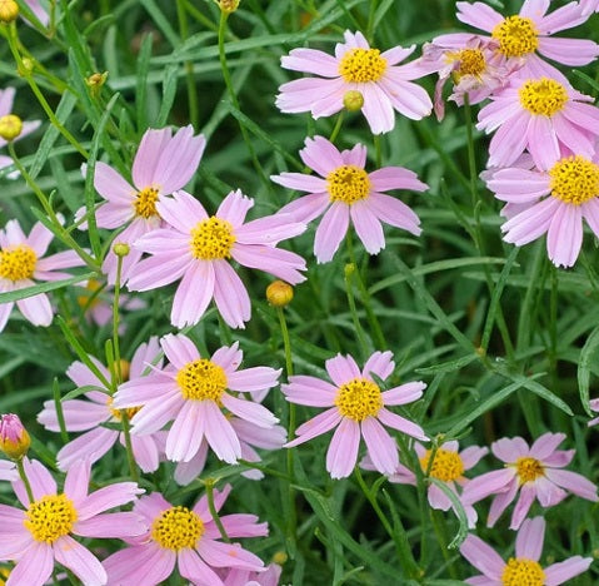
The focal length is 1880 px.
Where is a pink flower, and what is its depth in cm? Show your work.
Location: (213, 254)
Edge pixels: (135, 268), (304, 229)
Size in pixels = √((304 − 135)² + (268 − 229)²) = 173 px
True size ≈ 2.6 cm
Distance from the camera = focal length × true size / size in pixels = 1880 × 2.6 / 173 = 28.3 cm
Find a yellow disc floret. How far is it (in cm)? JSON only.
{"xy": [50, 517], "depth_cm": 27.5}
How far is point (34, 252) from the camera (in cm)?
32.1
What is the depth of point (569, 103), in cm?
28.9
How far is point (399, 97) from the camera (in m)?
0.294
